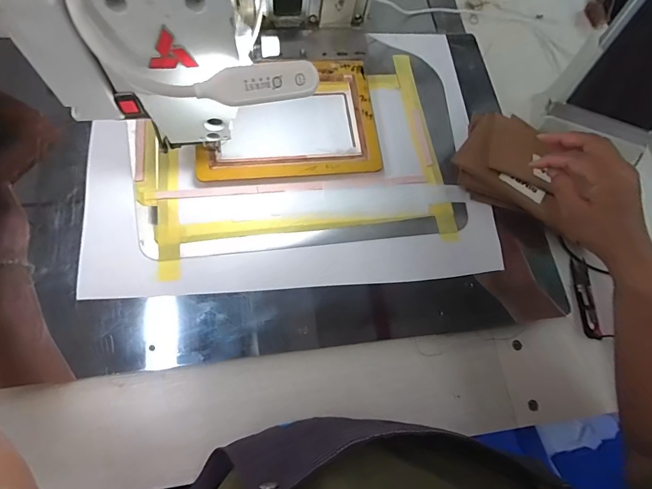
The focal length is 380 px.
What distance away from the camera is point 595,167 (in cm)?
37.9

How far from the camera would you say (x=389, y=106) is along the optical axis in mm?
539

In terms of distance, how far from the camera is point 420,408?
0.422 meters

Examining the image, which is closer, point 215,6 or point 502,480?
point 215,6

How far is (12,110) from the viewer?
50.5 cm

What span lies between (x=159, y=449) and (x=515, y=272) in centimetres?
49.8

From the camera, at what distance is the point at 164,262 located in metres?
0.426

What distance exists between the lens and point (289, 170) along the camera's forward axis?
0.471 meters

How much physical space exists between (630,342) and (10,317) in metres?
0.677

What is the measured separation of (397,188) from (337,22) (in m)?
0.247

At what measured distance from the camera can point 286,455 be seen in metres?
0.275

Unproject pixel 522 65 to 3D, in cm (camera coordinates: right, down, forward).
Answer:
(29.6, -27.1, 58.4)

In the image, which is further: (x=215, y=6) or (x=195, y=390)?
(x=195, y=390)

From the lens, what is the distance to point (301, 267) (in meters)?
0.459

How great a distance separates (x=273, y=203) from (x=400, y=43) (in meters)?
0.349

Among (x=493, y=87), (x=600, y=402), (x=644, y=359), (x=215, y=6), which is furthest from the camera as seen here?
(x=493, y=87)

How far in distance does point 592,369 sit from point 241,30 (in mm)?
540

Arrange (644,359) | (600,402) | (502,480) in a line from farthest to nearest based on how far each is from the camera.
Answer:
(600,402) > (644,359) > (502,480)

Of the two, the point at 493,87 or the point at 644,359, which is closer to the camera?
the point at 644,359

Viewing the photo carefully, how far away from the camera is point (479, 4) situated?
26.20 inches

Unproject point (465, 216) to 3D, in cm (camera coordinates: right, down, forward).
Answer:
(18.0, -3.6, 49.6)

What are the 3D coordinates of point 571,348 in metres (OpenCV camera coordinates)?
(0.305, 0.130, 0.482)

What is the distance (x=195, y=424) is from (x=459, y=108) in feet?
1.739
